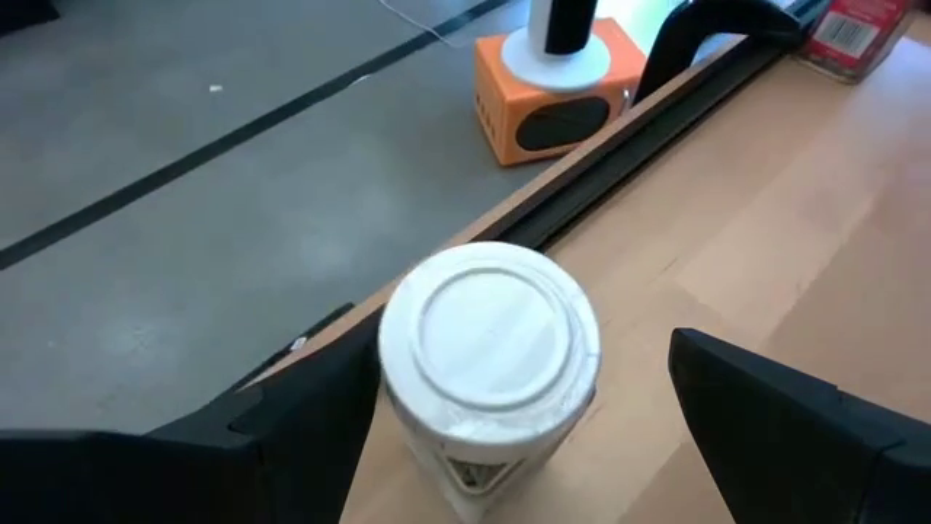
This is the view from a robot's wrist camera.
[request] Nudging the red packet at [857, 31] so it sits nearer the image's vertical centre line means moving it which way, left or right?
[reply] Left.
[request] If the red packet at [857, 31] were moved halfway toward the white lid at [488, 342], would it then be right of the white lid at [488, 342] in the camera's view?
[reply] Yes.
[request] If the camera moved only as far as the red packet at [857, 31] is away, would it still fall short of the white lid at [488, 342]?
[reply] No.
